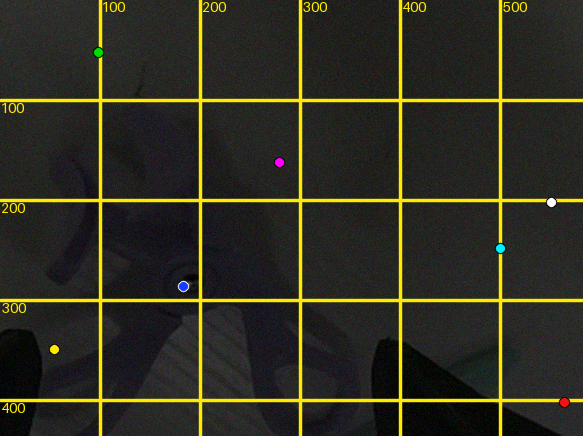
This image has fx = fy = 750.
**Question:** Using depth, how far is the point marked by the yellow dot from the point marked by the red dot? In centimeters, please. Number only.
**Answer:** 13.3

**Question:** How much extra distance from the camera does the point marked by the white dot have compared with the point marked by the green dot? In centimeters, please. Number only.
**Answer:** 3.2

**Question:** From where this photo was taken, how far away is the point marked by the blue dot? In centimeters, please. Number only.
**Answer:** 15.4

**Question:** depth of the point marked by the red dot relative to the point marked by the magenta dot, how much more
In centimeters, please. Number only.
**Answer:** 4.7

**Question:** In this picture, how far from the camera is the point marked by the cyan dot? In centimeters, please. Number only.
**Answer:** 17.5

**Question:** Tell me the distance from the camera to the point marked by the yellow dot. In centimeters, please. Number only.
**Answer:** 16.9

